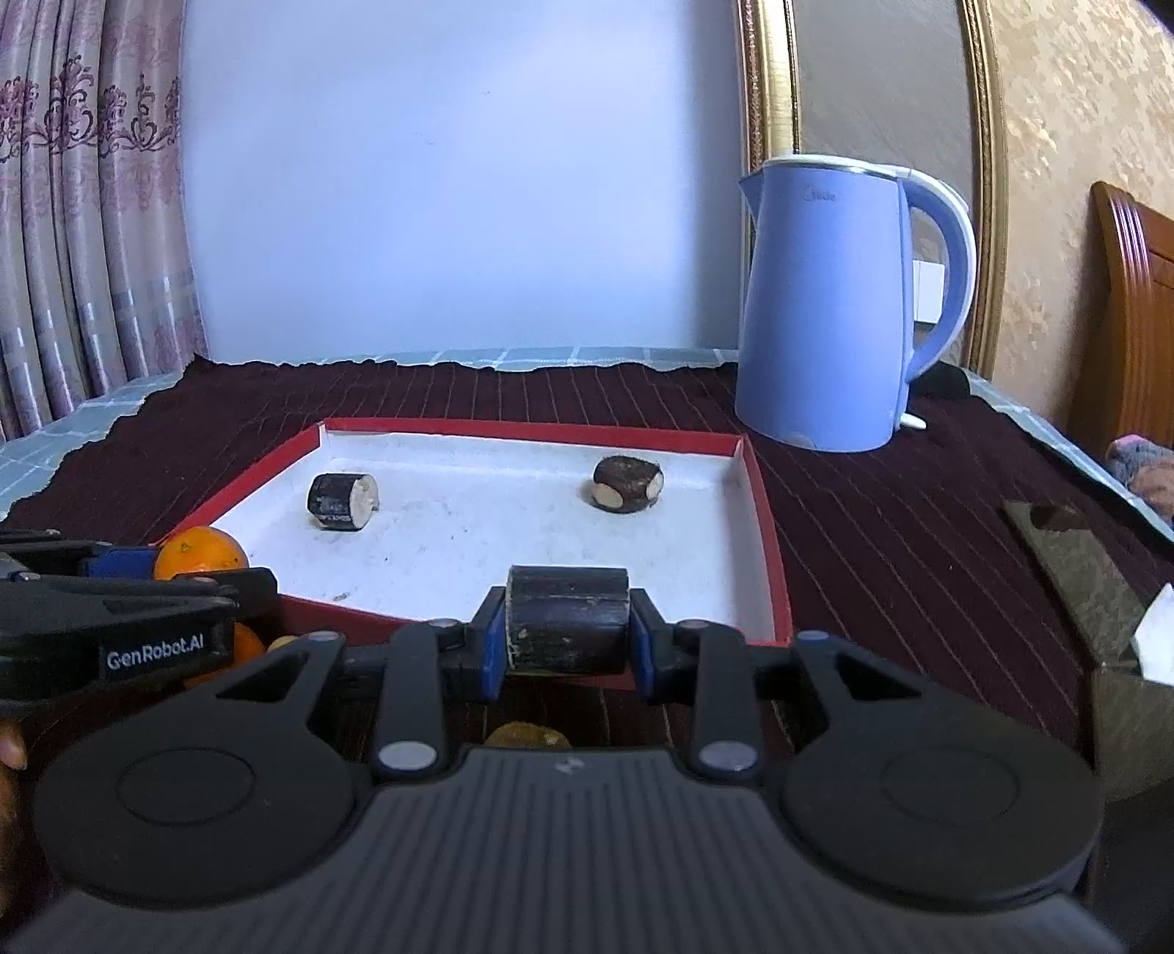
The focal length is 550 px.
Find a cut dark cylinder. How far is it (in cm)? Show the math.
Position in the image: (564, 614)
Edges: (565, 672), (567, 567)
Apparent size = sqrt((567 - 565)**2 + (672 - 567)**2) = 105 px
Actual size ~ 2.6 cm
Depth = focal length * actual size / apparent size = 550 * 2.6 / 105 = 13.6 cm
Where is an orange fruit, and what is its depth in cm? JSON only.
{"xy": [202, 548], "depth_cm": 17.0}
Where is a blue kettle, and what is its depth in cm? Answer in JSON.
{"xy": [829, 359], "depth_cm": 38.0}
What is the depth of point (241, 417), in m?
0.515
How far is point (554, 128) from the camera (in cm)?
76.7
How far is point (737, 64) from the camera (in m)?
0.592
